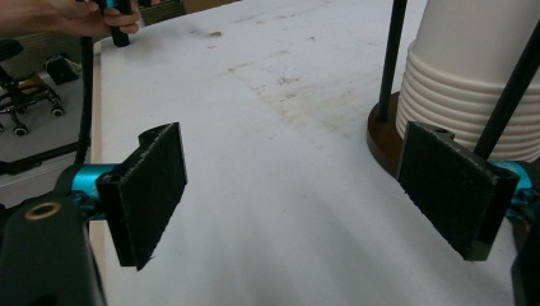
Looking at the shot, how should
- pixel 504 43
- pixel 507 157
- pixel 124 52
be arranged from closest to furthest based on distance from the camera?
pixel 504 43 < pixel 507 157 < pixel 124 52

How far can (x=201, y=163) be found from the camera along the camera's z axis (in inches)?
7.67

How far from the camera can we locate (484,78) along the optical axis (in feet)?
0.378

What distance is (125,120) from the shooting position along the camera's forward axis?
10.19 inches

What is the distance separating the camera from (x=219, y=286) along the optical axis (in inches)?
4.99

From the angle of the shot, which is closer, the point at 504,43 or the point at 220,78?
the point at 504,43

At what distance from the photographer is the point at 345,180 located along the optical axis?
0.164 m

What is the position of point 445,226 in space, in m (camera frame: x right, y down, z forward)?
(0.053, 0.022, 0.083)

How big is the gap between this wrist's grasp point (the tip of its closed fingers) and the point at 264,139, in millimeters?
96

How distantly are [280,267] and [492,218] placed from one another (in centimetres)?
8.8

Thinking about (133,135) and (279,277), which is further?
(133,135)

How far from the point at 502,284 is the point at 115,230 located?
0.469 feet

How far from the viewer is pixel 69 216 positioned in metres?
0.062

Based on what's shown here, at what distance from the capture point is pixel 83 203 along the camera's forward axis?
73 mm

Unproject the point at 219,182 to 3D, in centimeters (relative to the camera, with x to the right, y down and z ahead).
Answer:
(-3.2, 1.9, 17.8)

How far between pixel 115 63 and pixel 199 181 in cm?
30.5

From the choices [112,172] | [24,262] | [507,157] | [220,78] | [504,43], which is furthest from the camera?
[220,78]

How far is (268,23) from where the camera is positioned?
0.428 metres

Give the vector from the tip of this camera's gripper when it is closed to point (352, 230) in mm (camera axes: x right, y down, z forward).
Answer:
(33, 32, 26)

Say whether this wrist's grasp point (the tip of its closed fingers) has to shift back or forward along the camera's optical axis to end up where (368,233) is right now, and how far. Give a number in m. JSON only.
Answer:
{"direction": "forward", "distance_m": 0.023}

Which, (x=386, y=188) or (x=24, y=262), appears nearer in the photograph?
(x=24, y=262)

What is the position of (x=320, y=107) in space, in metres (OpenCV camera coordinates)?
(0.042, -0.037, 0.228)

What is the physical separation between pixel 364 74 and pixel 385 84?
0.324 ft

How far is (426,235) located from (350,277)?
0.141 feet

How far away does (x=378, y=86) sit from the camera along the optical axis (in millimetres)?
240

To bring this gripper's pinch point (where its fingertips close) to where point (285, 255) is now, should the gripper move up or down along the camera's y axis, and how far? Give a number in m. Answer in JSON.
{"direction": "down", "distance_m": 0.043}

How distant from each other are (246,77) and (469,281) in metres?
0.246
